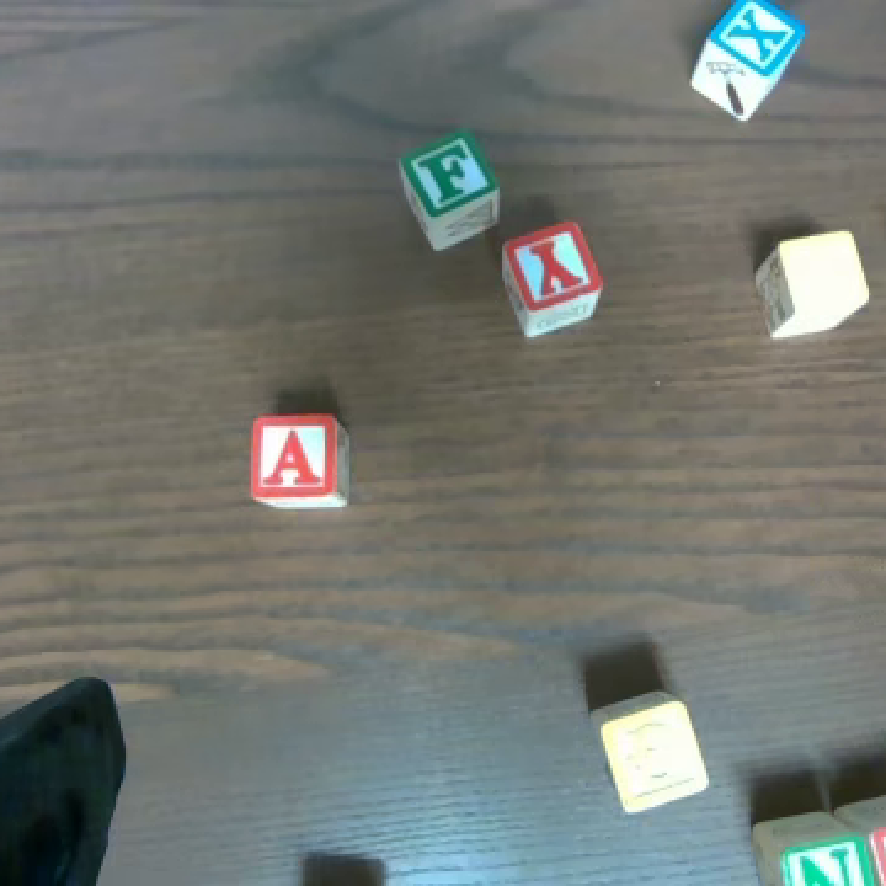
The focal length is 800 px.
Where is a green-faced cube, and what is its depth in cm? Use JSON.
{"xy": [449, 175], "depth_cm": 30.8}
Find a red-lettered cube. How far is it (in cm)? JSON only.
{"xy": [301, 471], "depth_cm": 28.6}
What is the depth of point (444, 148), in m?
0.309
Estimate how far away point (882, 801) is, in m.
0.291
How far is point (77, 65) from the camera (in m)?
0.349
